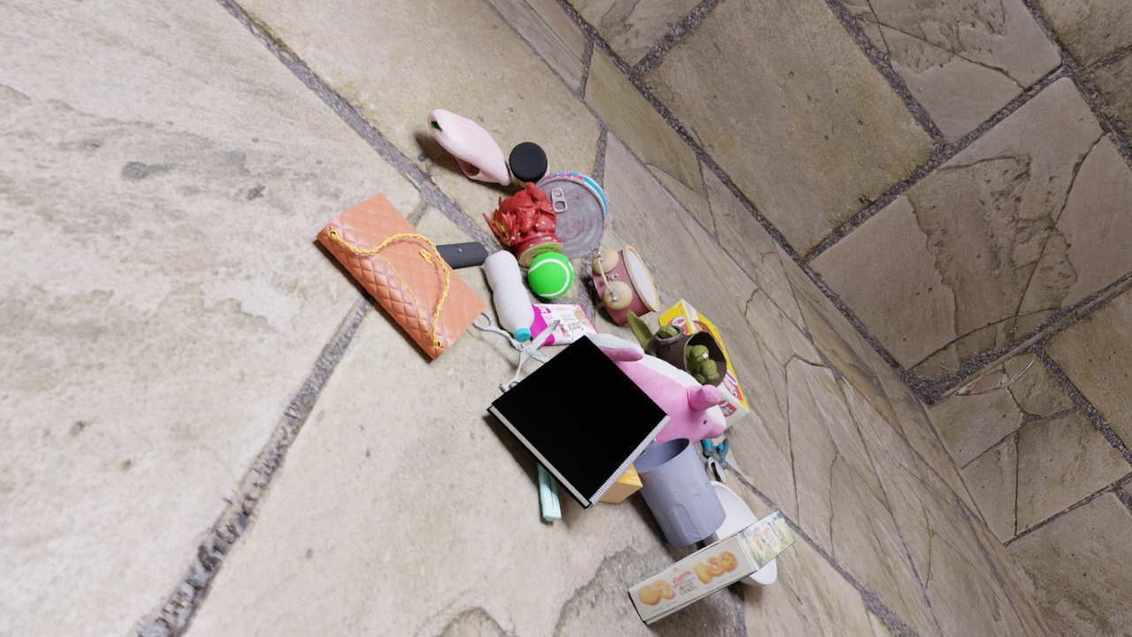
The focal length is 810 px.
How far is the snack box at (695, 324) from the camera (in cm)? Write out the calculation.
Edges: (673, 304), (746, 415)
Real size ≈ 23.2 cm
Size in pixels = sqrt((746 - 673)^2 + (415 - 304)^2) = 133 px
Depth = focal length * real size / size in pixels = 810 * 23.2 / 133 = 141.3 cm
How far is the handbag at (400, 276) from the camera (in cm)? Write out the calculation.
Edges: (344, 212), (461, 335)
Real size ≈ 18.1 cm
Size in pixels = sqrt((461 - 344)^2 + (335 - 212)^2) = 170 px
Depth = focal length * real size / size in pixels = 810 * 18.1 / 170 = 86.2 cm
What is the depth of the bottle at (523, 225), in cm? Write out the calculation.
Edges: (519, 190), (557, 253)
Real size ≈ 10.5 cm
Size in pixels = sqrt((557 - 519)^2 + (253 - 190)^2) = 74 px
Depth = focal length * real size / size in pixels = 810 * 10.5 / 74 = 114.9 cm
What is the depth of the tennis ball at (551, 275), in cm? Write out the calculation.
Edges: (526, 275), (575, 275)
Real size ≈ 6.8 cm
Size in pixels = 575 - 526 = 49 px
Depth = focal length * real size / size in pixels = 810 * 6.8 / 49 = 112.4 cm
